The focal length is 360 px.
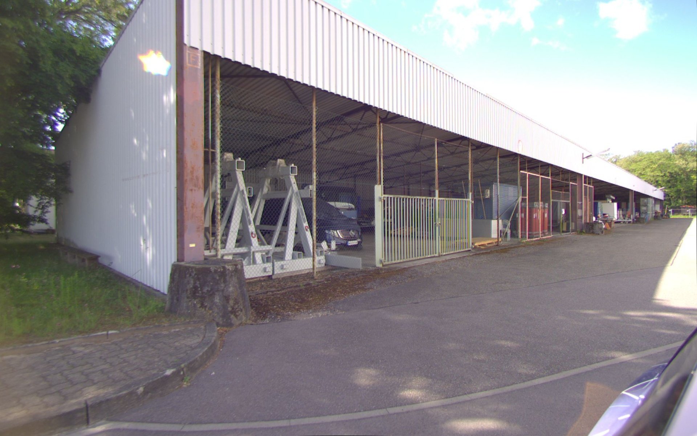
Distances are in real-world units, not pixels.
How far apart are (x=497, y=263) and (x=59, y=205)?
581 inches

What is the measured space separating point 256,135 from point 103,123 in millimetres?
7340

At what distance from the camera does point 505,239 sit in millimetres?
17561

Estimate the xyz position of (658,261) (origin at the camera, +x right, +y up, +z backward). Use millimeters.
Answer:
(9399, -1372, -10776)

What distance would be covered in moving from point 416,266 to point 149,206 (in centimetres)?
628

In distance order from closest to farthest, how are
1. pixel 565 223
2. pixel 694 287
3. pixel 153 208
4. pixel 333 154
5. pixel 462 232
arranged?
pixel 153 208
pixel 694 287
pixel 462 232
pixel 333 154
pixel 565 223

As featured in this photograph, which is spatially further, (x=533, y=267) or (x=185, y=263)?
(x=533, y=267)

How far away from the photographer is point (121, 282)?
7.28m

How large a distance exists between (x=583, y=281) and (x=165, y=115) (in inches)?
353

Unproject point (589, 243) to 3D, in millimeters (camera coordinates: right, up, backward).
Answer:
(11044, -1302, -16177)

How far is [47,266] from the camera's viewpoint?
8883 mm

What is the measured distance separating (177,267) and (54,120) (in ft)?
42.2

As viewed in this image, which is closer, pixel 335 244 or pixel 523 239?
pixel 335 244

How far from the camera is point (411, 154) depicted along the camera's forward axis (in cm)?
2315

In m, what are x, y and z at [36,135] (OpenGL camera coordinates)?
(-12.19, 2.98, -14.29)

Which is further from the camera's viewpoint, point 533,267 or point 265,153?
point 265,153

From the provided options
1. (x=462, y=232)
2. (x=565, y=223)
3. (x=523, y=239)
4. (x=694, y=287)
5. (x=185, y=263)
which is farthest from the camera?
(x=565, y=223)

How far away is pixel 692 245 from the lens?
15.6m

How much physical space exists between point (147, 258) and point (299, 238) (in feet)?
11.1

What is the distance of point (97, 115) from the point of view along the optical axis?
31.7 feet

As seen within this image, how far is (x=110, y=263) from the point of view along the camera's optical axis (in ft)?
29.0

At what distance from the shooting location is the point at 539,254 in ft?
40.5

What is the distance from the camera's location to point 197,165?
220 inches
